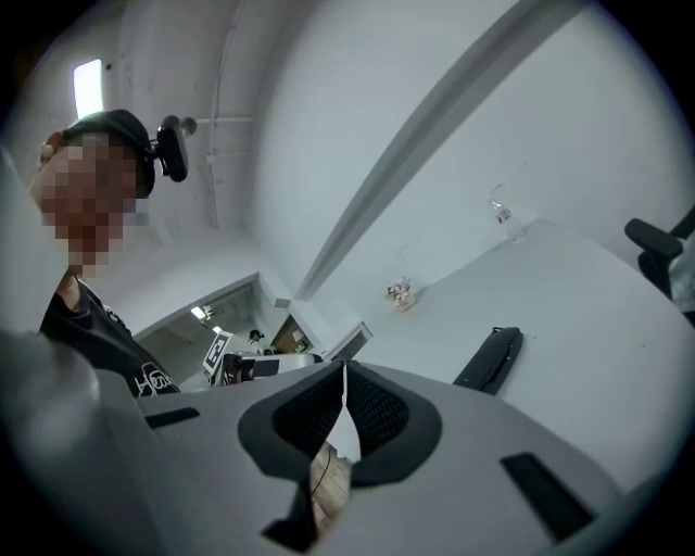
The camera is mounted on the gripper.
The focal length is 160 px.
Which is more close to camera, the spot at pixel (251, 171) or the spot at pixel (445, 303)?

spot at pixel (445, 303)

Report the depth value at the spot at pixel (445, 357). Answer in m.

0.34

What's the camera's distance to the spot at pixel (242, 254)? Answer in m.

2.10

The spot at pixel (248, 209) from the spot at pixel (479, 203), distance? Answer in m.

2.48

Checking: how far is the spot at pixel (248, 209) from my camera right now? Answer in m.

1.96

